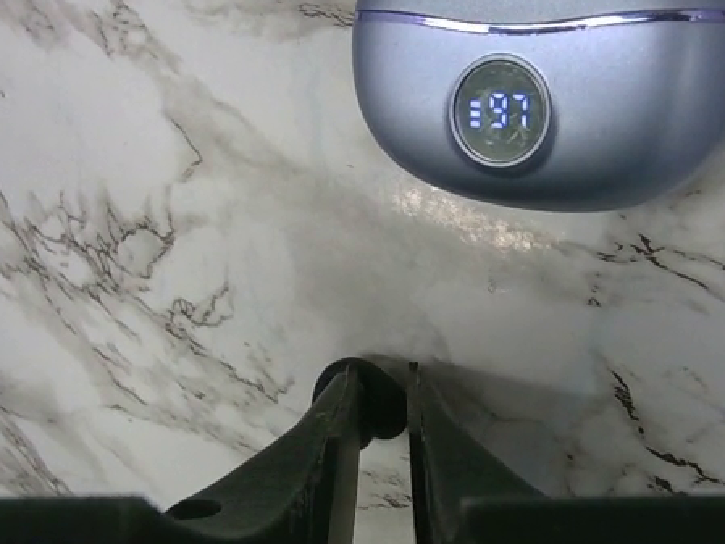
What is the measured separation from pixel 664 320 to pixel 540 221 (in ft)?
0.098

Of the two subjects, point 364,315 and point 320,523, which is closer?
point 320,523

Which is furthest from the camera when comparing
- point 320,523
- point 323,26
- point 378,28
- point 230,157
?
point 230,157

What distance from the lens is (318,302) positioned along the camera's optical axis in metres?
0.163

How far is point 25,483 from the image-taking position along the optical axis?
11.95 inches

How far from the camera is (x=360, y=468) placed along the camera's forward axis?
0.558 feet

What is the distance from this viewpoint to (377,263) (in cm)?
14.9

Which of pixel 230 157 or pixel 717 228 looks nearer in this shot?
pixel 717 228

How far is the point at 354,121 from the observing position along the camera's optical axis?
0.467 ft

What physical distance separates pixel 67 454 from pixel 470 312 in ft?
0.686

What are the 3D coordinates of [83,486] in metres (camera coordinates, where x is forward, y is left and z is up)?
(0.269, 0.117, -0.090)

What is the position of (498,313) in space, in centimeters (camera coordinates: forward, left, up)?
(13.3, -2.9, -0.9)

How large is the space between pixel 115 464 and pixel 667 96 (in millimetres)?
236

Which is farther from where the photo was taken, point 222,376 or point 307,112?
point 222,376

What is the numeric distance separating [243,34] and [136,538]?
0.138 meters

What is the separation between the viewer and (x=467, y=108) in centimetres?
9.7

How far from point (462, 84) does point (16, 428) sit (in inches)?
10.87

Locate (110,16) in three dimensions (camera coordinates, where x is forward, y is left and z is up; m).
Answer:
(0.179, 0.068, 0.069)

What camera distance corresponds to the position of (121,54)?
18.1cm

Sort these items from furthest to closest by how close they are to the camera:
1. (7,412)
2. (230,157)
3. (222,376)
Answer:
(7,412) → (222,376) → (230,157)

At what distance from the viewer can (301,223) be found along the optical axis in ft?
0.522

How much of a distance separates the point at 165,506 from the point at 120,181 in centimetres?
12.0

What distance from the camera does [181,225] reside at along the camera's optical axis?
186mm
